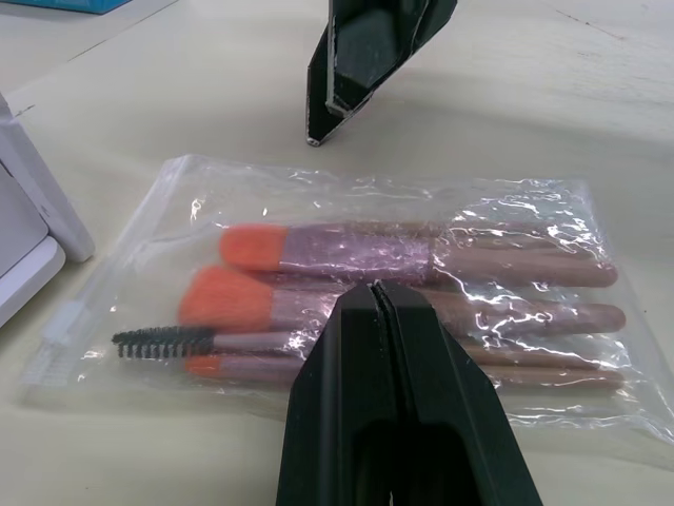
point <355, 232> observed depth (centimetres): 12
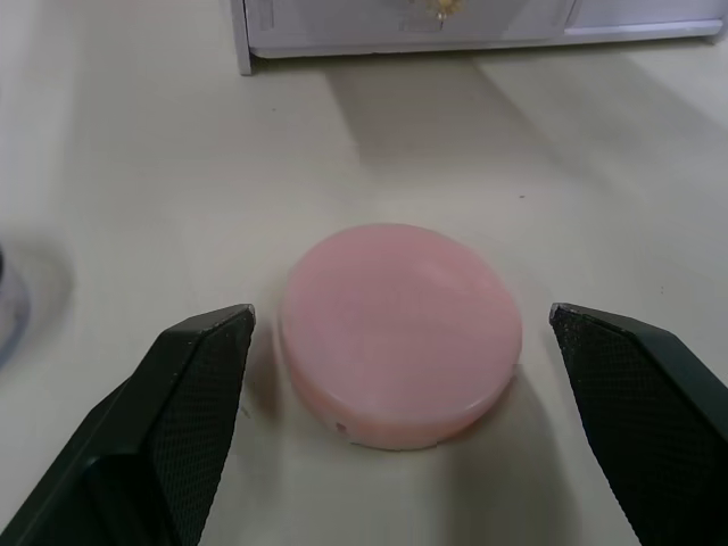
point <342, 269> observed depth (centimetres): 9
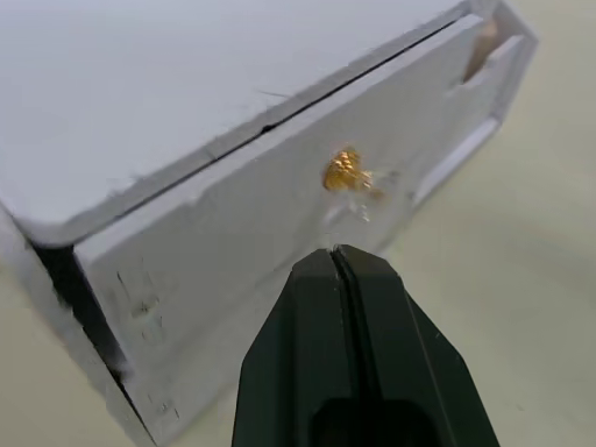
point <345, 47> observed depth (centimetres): 13
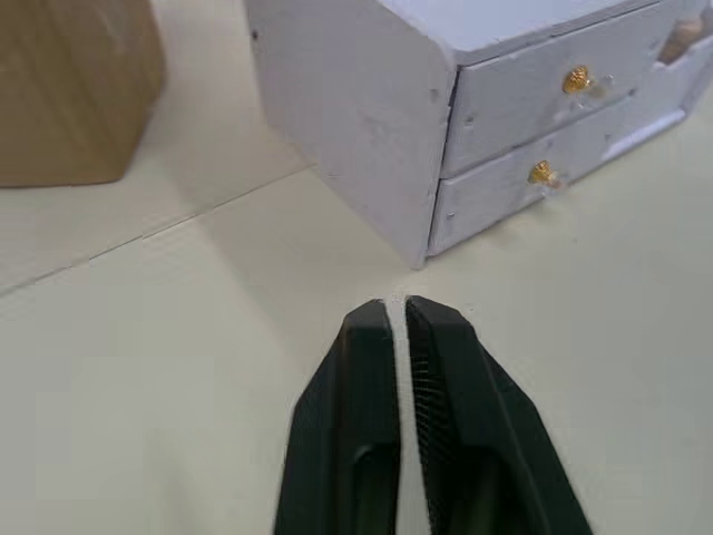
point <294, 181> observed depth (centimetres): 29
